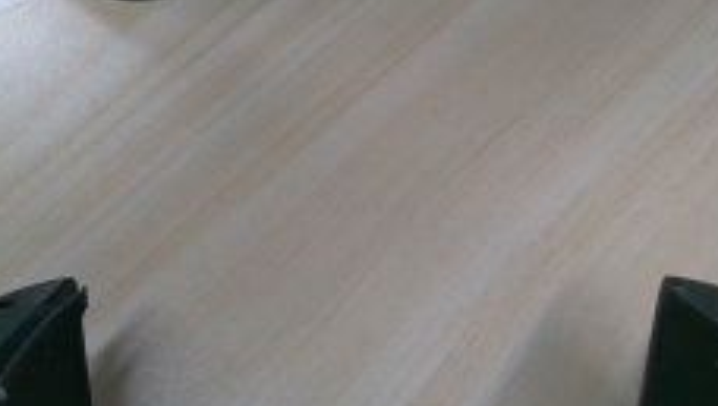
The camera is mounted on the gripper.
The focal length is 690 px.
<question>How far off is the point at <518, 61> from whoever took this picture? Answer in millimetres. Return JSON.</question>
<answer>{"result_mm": 144}</answer>
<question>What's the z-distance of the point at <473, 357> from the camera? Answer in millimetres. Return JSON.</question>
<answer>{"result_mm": 108}</answer>
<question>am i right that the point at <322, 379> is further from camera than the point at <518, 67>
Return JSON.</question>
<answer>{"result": false}</answer>
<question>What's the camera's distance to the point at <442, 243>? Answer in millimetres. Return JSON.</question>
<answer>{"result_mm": 119}</answer>
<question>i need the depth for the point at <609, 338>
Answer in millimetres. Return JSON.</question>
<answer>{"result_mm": 112}</answer>
